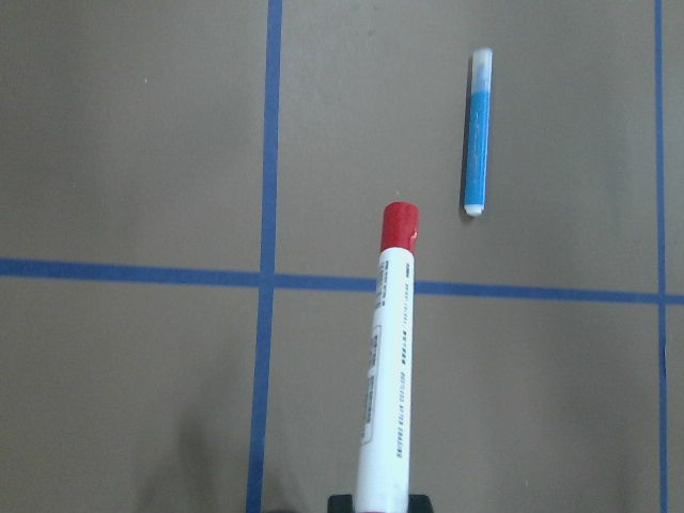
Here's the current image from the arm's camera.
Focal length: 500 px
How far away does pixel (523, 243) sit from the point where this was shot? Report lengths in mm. 411 mm.
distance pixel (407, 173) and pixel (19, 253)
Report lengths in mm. 257 mm.
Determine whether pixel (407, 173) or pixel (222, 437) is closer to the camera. Pixel (222, 437).
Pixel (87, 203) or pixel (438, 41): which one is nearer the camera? Pixel (87, 203).
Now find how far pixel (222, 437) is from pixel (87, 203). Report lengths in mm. 162 mm.
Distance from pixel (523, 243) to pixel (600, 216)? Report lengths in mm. 95 mm.
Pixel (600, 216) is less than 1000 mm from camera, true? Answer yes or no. Yes.
